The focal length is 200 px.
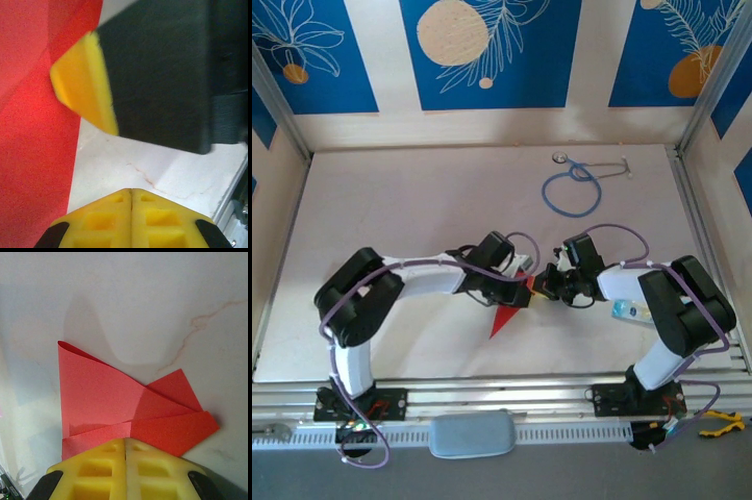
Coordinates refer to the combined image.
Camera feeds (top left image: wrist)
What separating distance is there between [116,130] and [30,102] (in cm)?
4.3

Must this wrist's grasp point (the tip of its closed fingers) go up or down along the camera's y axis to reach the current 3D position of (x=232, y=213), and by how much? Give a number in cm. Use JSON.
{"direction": "down", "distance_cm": 8.8}

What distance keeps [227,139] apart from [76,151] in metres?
0.071

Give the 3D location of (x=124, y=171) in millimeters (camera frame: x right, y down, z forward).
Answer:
(1, 31, 131)

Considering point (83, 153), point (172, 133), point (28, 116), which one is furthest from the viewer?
point (83, 153)

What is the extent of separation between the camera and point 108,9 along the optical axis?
0.347 ft

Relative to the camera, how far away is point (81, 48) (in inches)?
2.54

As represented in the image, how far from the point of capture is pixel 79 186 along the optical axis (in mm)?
111

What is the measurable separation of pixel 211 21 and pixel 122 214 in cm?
6.5

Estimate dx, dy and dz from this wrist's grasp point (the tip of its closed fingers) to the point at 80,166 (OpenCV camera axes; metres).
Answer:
(-0.027, -0.012, 0.016)

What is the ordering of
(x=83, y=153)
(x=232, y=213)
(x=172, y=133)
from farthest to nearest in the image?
1. (x=232, y=213)
2. (x=83, y=153)
3. (x=172, y=133)

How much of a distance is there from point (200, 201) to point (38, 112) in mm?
184

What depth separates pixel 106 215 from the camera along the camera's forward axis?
0.235 feet

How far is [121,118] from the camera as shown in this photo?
70mm

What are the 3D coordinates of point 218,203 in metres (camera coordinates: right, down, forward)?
(0.111, 0.094, 0.235)

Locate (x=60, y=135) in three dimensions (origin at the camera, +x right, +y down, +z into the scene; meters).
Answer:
(-0.031, 0.005, 0.099)

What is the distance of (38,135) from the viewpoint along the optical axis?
9.3 cm

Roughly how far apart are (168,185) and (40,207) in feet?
0.332

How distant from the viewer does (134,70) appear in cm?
6.2

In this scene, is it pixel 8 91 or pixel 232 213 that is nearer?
pixel 8 91

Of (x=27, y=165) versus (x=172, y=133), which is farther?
(x=27, y=165)

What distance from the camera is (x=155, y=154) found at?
5.80 inches

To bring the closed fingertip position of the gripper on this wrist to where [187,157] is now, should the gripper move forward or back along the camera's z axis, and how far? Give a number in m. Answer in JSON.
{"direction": "forward", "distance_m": 0.083}

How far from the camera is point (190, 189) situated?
0.621 ft

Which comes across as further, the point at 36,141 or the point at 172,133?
the point at 36,141

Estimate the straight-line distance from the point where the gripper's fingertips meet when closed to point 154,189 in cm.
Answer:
6.5

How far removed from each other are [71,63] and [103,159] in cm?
6.2
